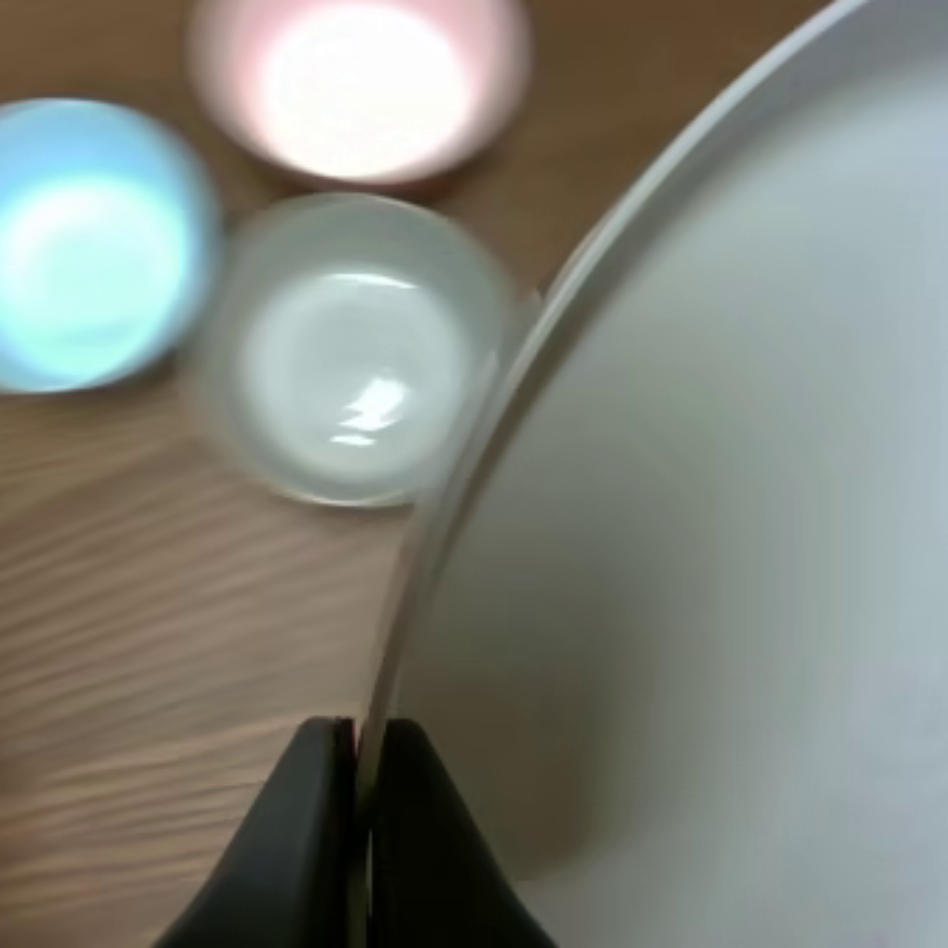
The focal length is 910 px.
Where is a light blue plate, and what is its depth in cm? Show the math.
Position in the image: (51, 222)
Edges: (50, 102), (50, 390)
Apparent span = 390 - 102 = 288 px
Physical span ≈ 11.8 cm
Depth = focal length · physical span / apparent span = 910 · 11.8 / 288 = 37.3 cm
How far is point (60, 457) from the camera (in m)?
0.38
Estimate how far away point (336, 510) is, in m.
0.37
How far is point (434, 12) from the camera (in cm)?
40.3
